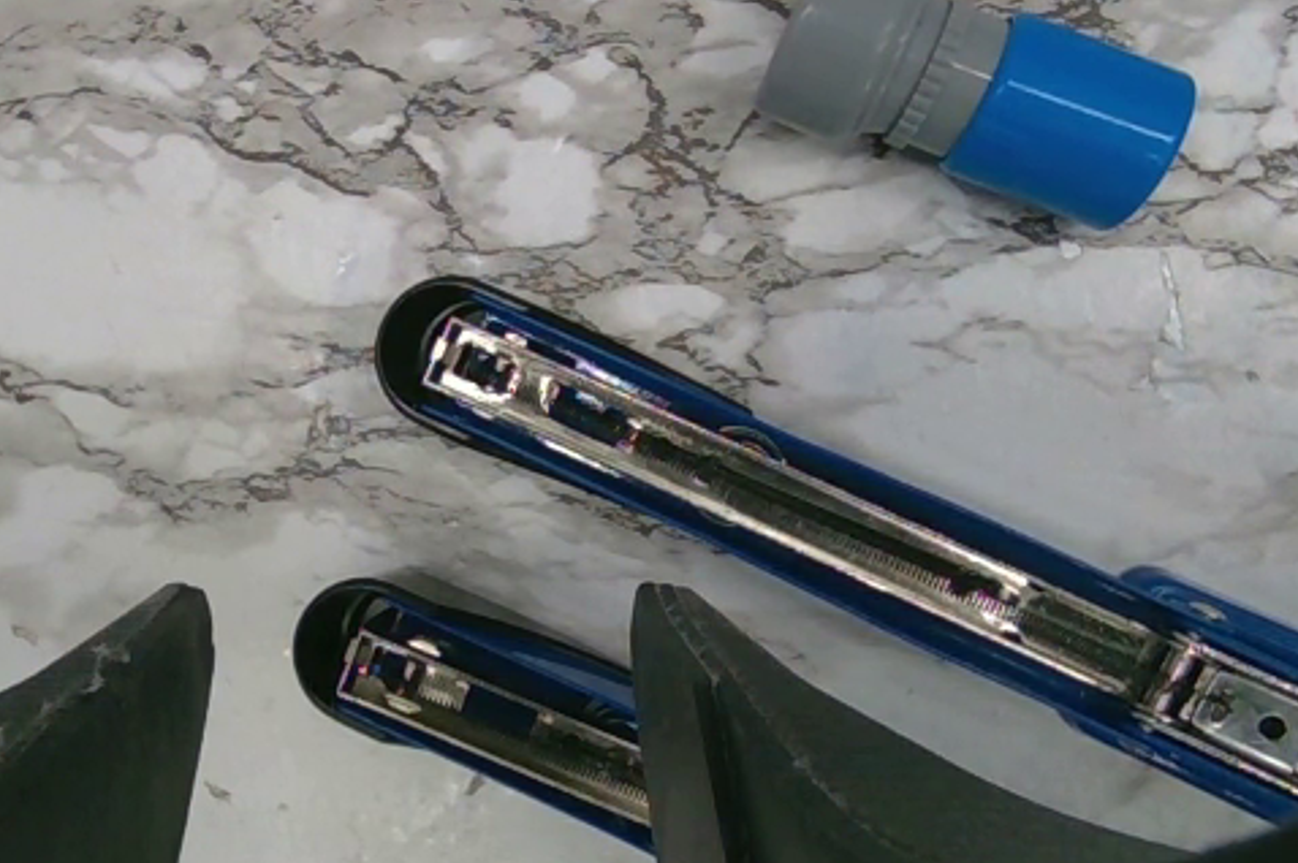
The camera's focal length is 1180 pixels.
### Give an estimate of the overall length of the blue-capped cylinder. Answer in a sentence.
At its longest, the blue-capped cylinder measures roughly 64 mm.

